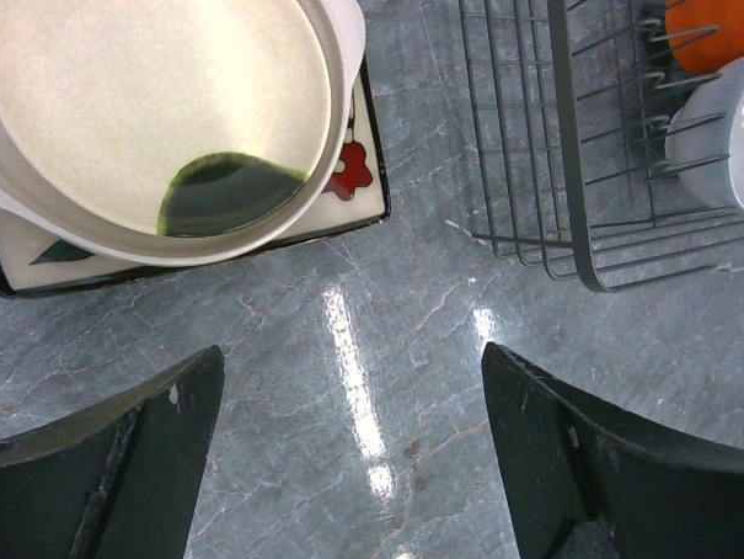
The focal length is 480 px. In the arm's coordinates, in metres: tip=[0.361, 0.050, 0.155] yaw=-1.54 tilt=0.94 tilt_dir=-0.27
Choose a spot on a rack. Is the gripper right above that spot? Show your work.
Rack: at (619, 206)
Spot straight below the gripper: (261, 330)
Error right in the picture ≈ 0.308 m
Error up in the picture ≈ 0.099 m
Picture right, in the arm's axes = (cos(yaw), sin(yaw)) = (cos(-1.54), sin(-1.54)) = (0.031, -1.000)
Picture up, in the arm's axes = (-sin(yaw), cos(yaw)) = (1.000, 0.031)
Move = error right * picture right + error up * picture up = 0.308 * (0.031, -1.000) + 0.099 * (1.000, 0.031) = (0.109, -0.305) m
New position = tip + move = (0.361, 0.050) + (0.109, -0.305) = (0.470, -0.255) m
Distance to move = sqrt(0.109^2 + (-0.305)^2) = 0.324 m
Lined up (within 0.02 m)? 0.324 >= 0.02, so no
